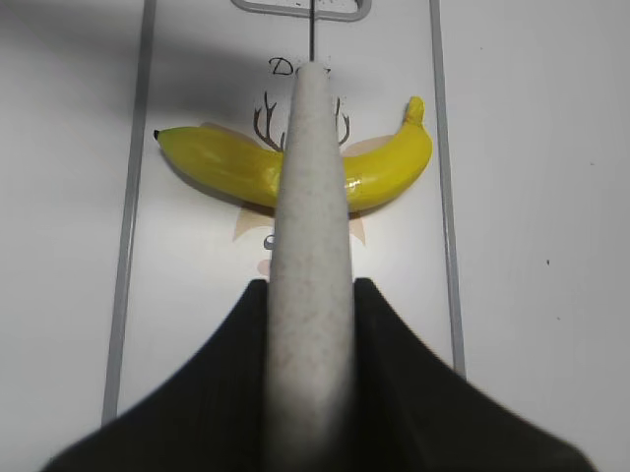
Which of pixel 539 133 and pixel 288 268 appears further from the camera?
pixel 539 133

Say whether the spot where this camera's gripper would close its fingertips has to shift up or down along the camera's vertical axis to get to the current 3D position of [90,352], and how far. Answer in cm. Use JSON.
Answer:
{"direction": "down", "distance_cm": 5.6}

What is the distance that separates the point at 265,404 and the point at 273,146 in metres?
0.26

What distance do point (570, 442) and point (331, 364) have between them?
11.96 inches

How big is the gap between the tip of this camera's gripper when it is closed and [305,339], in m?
0.03

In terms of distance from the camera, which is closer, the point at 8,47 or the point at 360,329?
the point at 360,329

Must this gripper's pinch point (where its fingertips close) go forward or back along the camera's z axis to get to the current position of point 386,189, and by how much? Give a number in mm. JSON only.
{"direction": "forward", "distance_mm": 187}

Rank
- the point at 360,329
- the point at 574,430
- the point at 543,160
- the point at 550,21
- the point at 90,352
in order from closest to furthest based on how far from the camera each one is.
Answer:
the point at 360,329, the point at 90,352, the point at 574,430, the point at 543,160, the point at 550,21

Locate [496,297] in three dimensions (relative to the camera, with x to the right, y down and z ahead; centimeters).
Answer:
(12.4, 5.5, 33.4)

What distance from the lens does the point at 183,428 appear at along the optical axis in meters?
0.06

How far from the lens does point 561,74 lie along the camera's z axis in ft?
1.25

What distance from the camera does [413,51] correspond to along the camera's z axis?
0.37m

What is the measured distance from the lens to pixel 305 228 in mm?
106

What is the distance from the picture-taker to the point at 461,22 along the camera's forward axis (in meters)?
0.38

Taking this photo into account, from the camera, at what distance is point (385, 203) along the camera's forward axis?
0.33 metres

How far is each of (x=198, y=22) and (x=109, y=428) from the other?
339mm

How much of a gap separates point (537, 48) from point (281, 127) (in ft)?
0.71

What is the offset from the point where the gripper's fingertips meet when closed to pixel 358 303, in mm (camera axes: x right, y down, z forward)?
(10, -7, -19)

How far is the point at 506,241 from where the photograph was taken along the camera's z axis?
345mm

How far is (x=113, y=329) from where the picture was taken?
294 mm

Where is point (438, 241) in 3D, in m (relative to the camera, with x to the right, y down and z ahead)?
(0.084, 0.016, 0.333)

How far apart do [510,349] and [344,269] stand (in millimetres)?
267

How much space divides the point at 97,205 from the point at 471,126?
26.8 centimetres

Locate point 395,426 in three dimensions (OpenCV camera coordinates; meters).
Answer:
(0.010, 0.028, 0.064)

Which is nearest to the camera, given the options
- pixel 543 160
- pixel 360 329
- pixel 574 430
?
pixel 360 329

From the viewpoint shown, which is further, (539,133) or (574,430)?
(539,133)

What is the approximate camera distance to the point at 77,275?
11.87 inches
